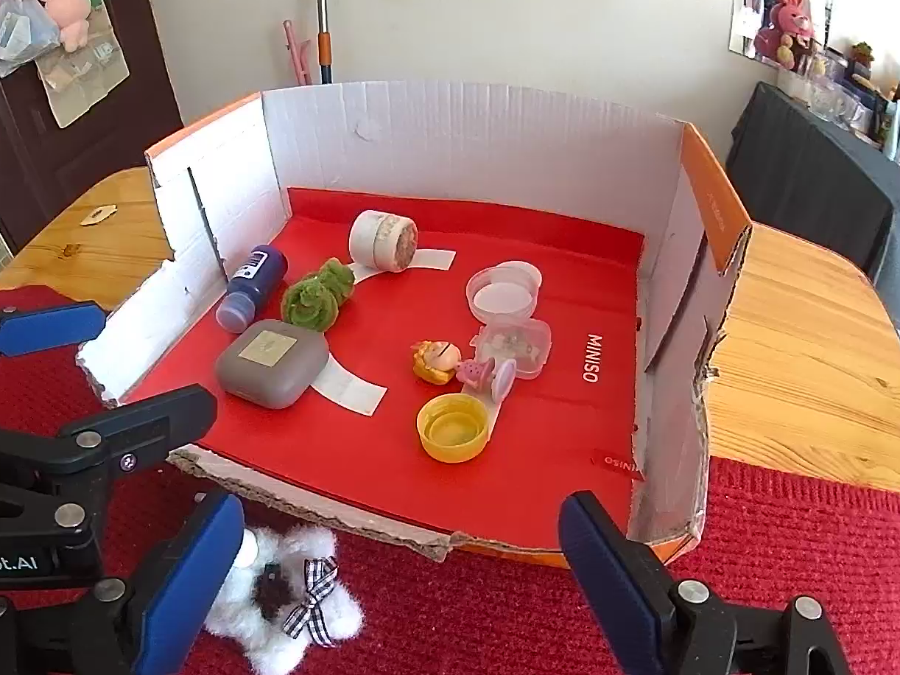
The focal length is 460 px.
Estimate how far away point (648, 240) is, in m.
0.242
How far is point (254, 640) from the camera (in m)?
0.139
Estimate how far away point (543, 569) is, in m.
0.159
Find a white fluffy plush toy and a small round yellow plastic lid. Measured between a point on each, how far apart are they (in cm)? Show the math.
White fluffy plush toy: pixel (284, 599), depth ~ 15.1 cm
Small round yellow plastic lid: pixel (452, 423), depth ~ 19.8 cm
Gap in the image plane ~ 9.1 cm
Depth gap = 19.8 - 15.1 = 4.7 cm
Total distance = sqrt(gap in the image plane**2 + depth gap**2) = sqrt(9.1**2 + 4.7**2) = 10.2 cm
